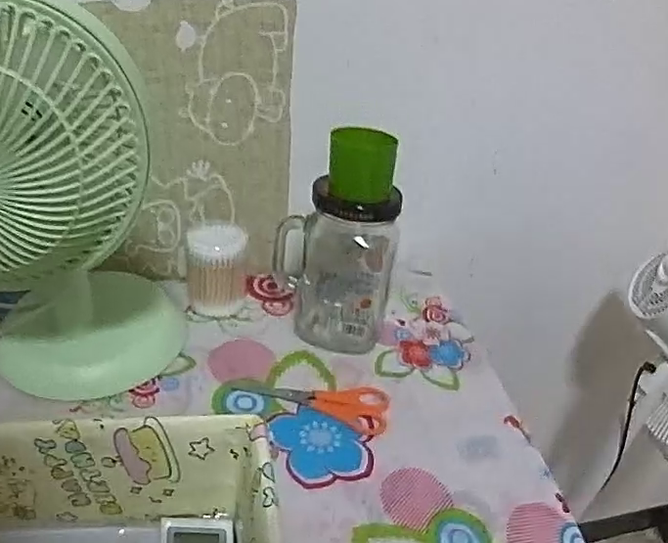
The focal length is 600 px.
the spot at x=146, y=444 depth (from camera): 29.9cm.
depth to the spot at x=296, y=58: 53.0cm.
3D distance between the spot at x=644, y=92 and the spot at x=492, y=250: 28.2cm.
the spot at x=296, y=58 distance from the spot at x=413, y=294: 25.9cm.
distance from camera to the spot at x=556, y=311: 77.5cm.
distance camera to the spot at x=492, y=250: 69.8cm.
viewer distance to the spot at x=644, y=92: 63.3cm.
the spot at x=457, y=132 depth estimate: 60.9cm.
